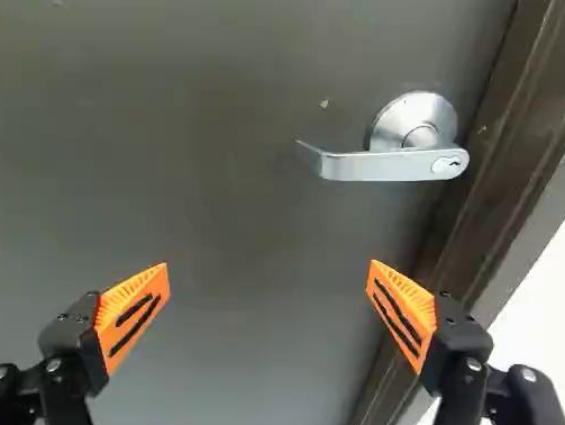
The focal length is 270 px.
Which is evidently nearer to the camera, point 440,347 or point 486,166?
point 440,347

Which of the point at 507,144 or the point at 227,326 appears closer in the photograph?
the point at 507,144

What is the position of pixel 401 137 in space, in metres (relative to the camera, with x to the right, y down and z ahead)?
(0.114, -0.072, 0.265)

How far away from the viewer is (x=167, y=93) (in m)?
0.238

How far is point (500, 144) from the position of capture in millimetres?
255

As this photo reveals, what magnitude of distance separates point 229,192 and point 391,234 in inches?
8.26

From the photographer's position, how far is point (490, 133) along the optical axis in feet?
0.858

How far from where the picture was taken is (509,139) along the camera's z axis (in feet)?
0.811

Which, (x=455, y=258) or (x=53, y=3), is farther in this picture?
(x=455, y=258)

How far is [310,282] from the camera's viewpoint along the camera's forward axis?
383mm

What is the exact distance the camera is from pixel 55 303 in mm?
365

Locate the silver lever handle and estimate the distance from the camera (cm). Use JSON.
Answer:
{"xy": [389, 163], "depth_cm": 22.2}

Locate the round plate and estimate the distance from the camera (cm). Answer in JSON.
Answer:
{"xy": [415, 112], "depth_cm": 25.9}

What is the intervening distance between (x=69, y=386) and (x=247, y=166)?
0.739 feet

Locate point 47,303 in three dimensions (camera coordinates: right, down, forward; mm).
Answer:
(-341, 131, 364)

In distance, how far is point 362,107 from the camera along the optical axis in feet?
0.858

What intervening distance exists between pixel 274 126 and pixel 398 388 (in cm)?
46.2

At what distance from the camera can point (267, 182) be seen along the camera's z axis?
29.5 centimetres

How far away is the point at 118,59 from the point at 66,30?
0.044 metres
